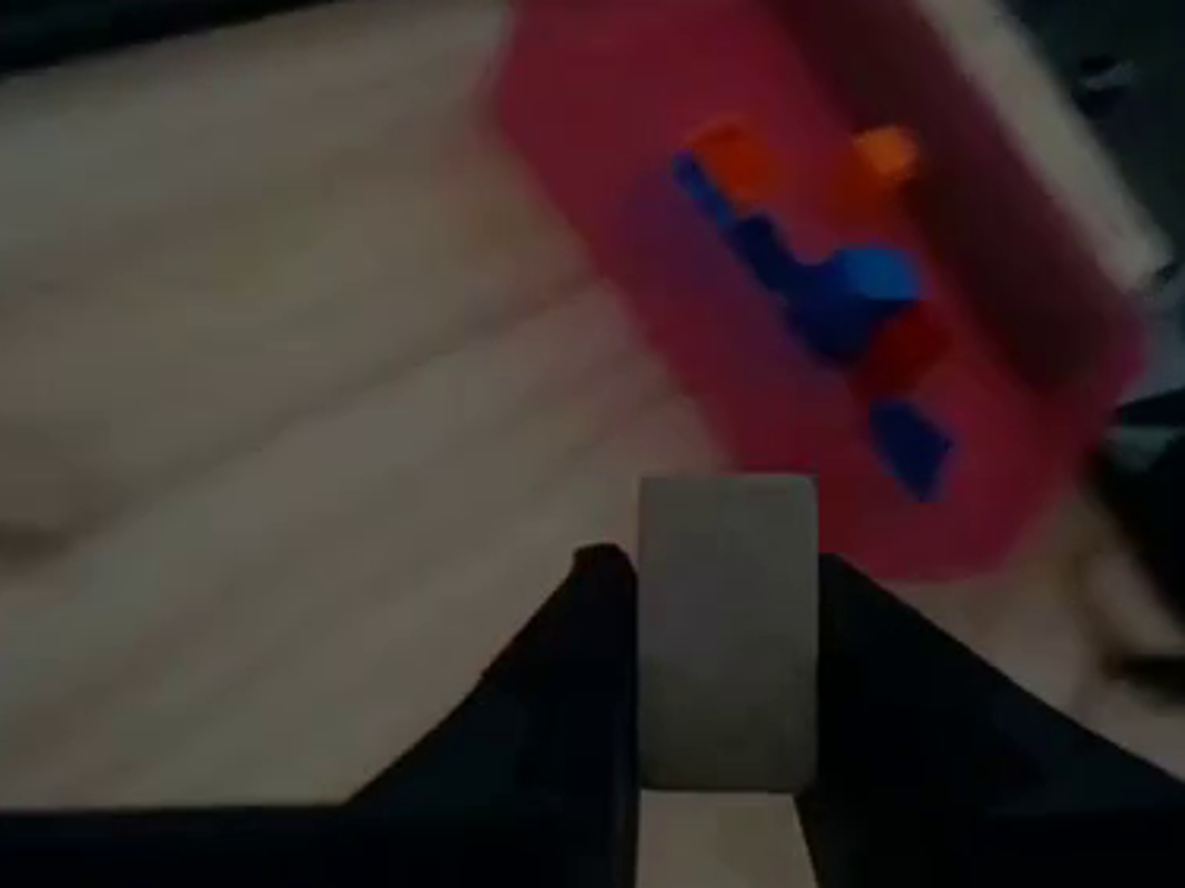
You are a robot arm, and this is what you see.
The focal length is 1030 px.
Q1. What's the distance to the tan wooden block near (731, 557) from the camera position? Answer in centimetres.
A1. 8.6 cm.

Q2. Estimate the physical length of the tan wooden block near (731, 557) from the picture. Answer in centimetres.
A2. 2.6 cm.

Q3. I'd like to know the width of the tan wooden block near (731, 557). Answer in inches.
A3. 0.6 in.

